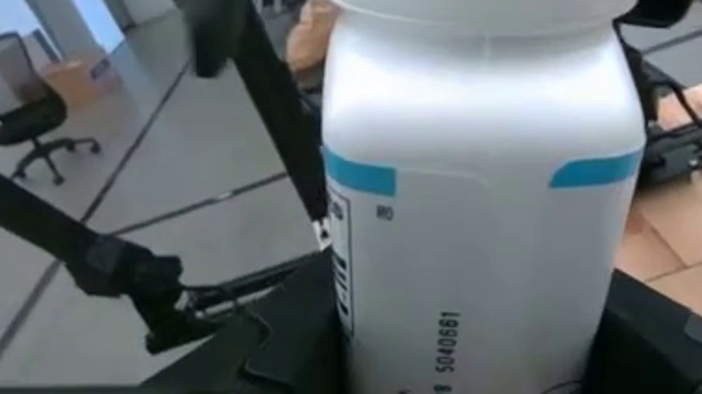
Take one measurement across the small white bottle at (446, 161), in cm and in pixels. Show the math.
Physical size ≈ 3.4 cm
Opposite edges: (327, 159), (638, 165)
Size in the image = √((638 − 327)² + (165 − 159)²) = 311 px
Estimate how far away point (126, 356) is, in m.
2.211
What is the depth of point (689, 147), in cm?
72.0
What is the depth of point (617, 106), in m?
0.063
